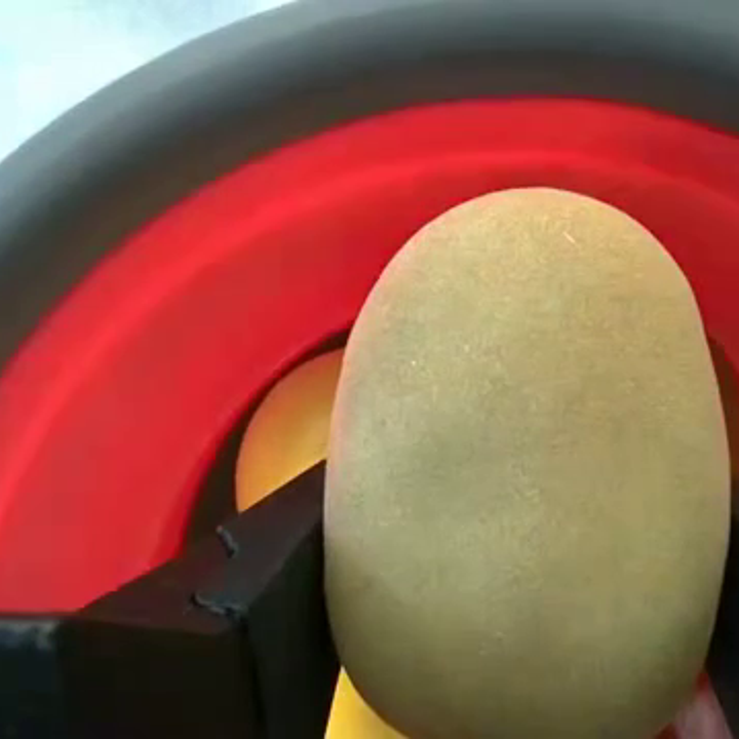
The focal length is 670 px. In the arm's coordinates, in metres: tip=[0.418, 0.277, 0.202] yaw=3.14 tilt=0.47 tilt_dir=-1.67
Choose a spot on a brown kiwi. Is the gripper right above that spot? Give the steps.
Brown kiwi: at (508, 413)
Going straight down, the gripper lands at: (511, 492)
Offset right in the picture: about -0.006 m
Offset up in the picture: about 0.010 m
Picture right, in the arm's axes = (cos(yaw), sin(yaw)) = (cos(3.14), sin(3.14)) = (-1.000, 0.002)
Picture up, in the arm's axes = (-sin(yaw), cos(yaw)) = (-0.002, -1.000)
Move = offset right * picture right + offset up * picture up = -0.006 * (-1.000, 0.002) + 0.010 * (-0.002, -1.000) = (0.006, -0.010) m
Goal = tip + move = (0.418, 0.277) + (0.006, -0.010) = (0.424, 0.267) m
Length of the move = sqrt(0.006^2 + (-0.010)^2) = 0.012 m
Lined up (within 0.02 m)? 0.012 < 0.02, so yes
